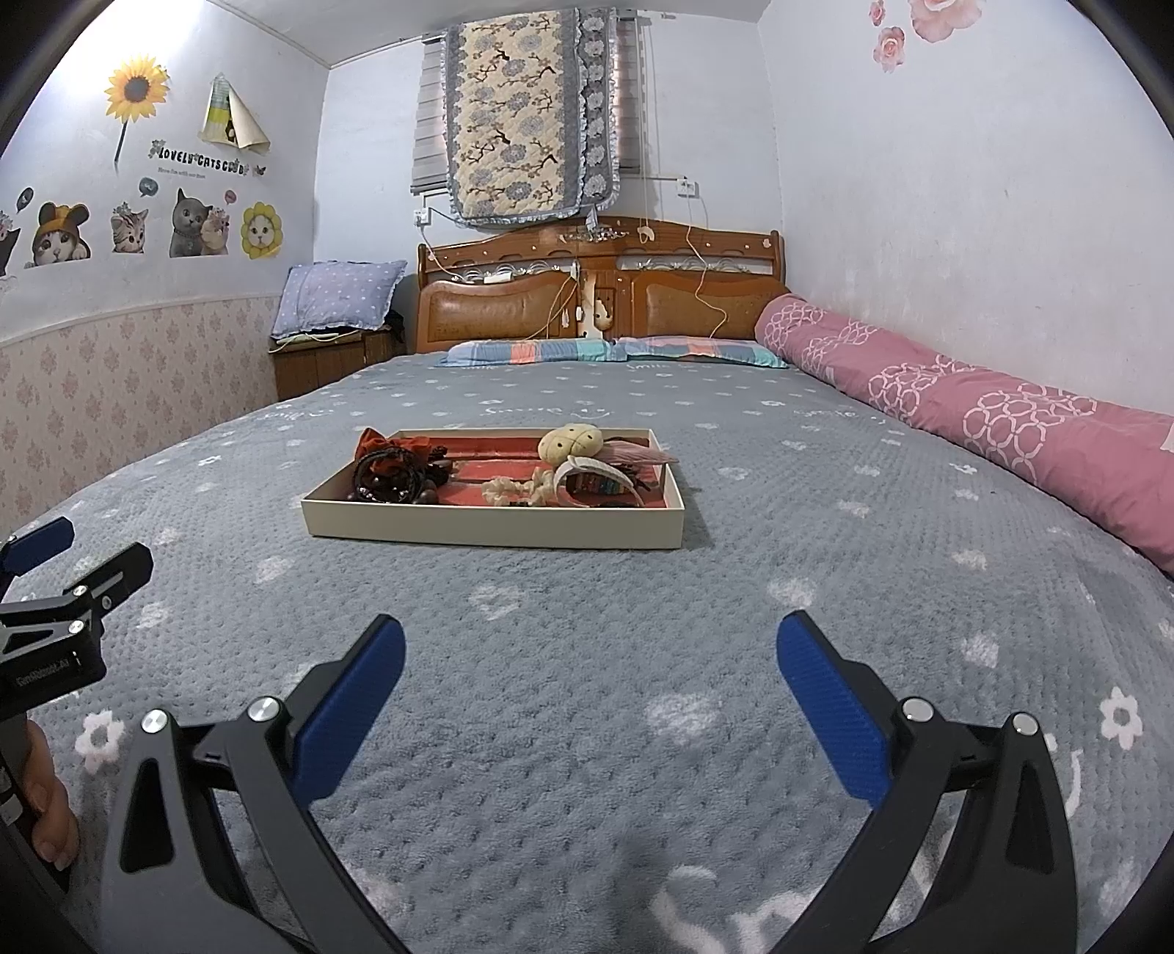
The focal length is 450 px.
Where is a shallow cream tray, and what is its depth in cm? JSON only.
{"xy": [492, 527], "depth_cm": 34.3}
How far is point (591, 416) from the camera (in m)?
0.789
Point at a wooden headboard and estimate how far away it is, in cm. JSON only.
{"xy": [602, 294], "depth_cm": 192.6}
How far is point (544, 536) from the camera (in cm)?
34.3
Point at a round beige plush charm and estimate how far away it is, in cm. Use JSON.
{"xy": [571, 442], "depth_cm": 40.3}
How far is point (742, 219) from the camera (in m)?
1.870
